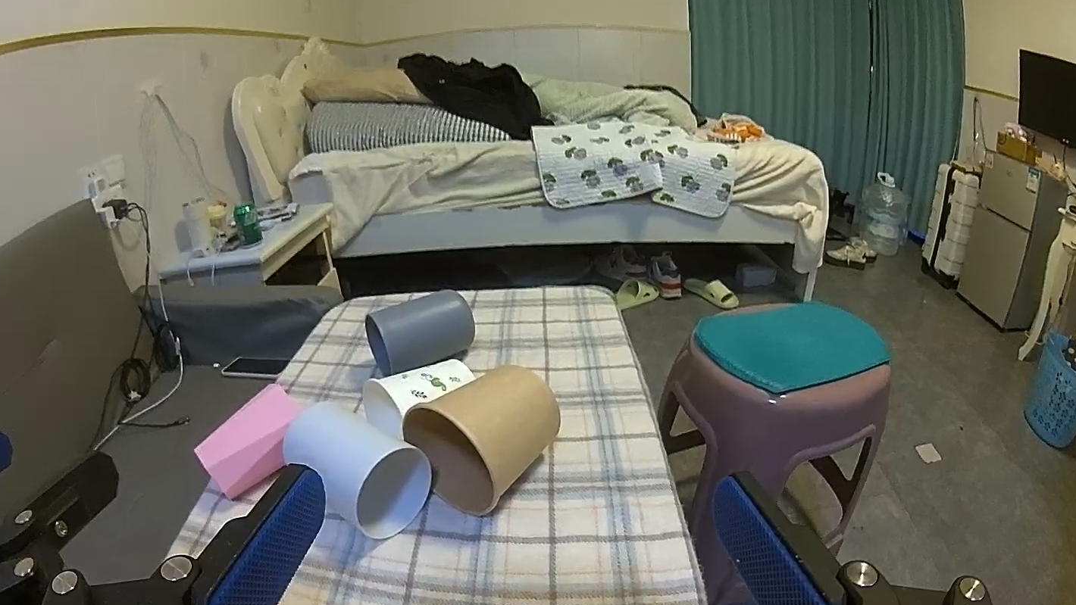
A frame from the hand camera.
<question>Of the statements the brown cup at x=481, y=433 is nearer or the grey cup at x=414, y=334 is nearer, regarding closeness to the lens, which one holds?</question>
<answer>the brown cup is nearer</answer>
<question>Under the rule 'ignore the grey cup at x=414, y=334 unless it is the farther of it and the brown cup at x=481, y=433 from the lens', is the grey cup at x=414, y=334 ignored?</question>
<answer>no</answer>
